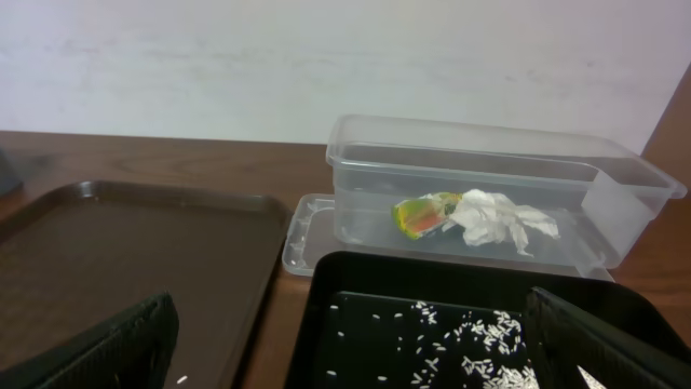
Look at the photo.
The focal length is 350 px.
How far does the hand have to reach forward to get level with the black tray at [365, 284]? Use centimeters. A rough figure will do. The black tray at [365, 284] is 18 centimeters ahead.
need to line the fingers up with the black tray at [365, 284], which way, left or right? The answer is right.
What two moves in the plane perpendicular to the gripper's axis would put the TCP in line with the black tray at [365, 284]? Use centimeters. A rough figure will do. You'd move 2 centimeters right and 14 centimeters down.
